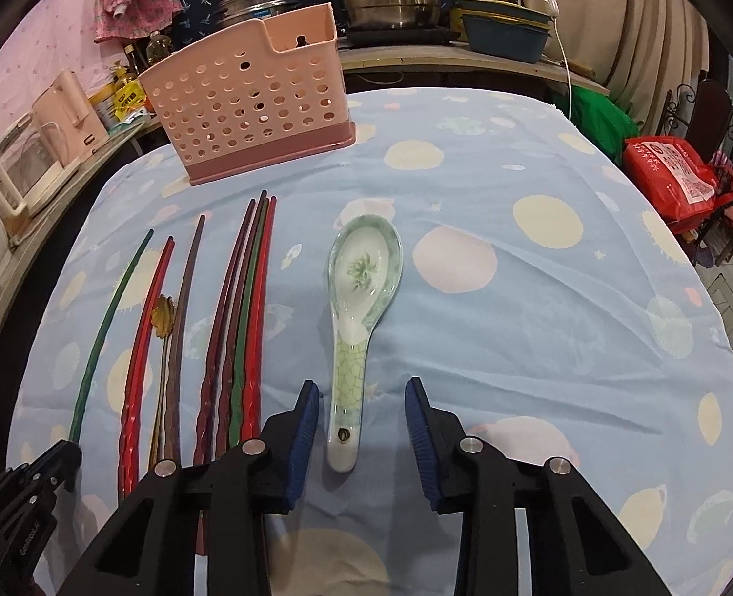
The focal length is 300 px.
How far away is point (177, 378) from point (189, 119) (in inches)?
9.24

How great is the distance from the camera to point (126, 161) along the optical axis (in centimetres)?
46.7

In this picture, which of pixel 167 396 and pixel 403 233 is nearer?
pixel 167 396

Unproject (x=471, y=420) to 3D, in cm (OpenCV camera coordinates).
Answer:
(4.3, 5.0, 11.2)

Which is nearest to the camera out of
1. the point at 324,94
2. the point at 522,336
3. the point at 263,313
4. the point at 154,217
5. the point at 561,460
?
the point at 561,460

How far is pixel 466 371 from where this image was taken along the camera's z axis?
4.92 inches

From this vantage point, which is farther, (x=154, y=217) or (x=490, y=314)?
(x=154, y=217)

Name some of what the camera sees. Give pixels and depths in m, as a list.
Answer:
- ceramic spoon (361, 299): 0.144 m
- pink perforated holder (249, 109): 0.216 m

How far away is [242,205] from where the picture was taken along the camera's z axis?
22.5 centimetres

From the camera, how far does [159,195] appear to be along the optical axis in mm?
281

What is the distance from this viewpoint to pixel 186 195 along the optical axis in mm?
262

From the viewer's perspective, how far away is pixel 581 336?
0.12 metres

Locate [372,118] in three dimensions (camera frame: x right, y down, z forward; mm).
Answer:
(7, -199, 294)

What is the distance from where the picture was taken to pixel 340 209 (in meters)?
0.20

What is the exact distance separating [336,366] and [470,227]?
0.379ft

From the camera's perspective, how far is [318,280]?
165 millimetres

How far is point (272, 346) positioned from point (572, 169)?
0.28 meters

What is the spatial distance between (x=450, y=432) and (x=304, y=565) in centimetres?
8.3
